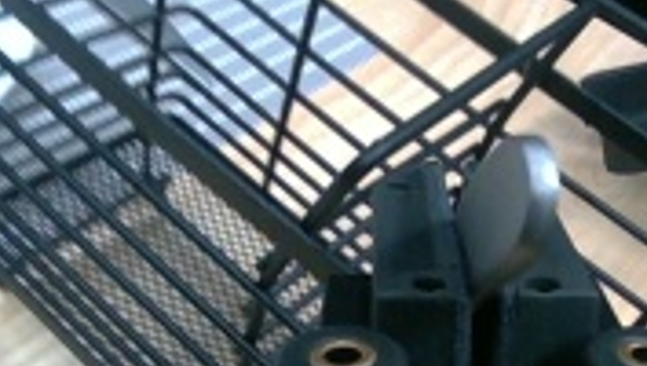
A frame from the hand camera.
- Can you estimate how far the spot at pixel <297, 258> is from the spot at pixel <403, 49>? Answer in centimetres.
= 30.2
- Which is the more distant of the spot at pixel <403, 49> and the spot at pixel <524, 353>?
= spot at pixel <403, 49>
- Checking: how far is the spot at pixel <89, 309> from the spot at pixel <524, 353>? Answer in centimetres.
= 17.7
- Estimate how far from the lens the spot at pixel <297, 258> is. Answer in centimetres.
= 11.3
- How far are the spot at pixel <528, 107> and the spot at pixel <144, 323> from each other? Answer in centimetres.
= 22.7
